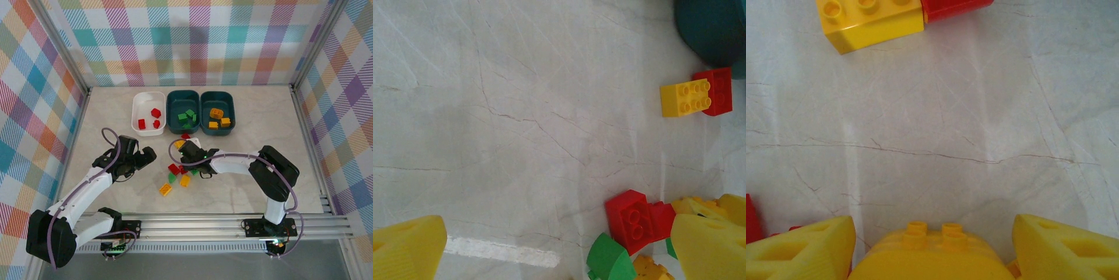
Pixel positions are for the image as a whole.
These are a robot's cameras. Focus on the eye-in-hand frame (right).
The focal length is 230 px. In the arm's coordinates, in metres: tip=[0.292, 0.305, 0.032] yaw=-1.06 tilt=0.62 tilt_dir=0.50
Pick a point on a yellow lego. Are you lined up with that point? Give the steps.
Yellow lego: pixel (926, 256)
Going straight down, the gripper lands at: (933, 227)
Error right in the picture: about -0.002 m
Error up in the picture: about -0.005 m
Picture right, in the arm's axes = (cos(yaw), sin(yaw)) = (cos(-1.06), sin(-1.06)) = (0.489, -0.872)
Picture up, in the arm's axes = (-sin(yaw), cos(yaw)) = (0.872, 0.489)
Move = error right * picture right + error up * picture up = -0.002 * (0.489, -0.872) + (-0.005) * (0.872, 0.489) = (-0.005, -0.001) m
Target = tip + move = (0.292, 0.305) + (-0.005, -0.001) = (0.287, 0.304) m
Length of the move = sqrt((-0.005)^2 + (-0.001)^2) = 0.005 m
Lined up (within 0.02 m)? 0.005 < 0.02, so yes
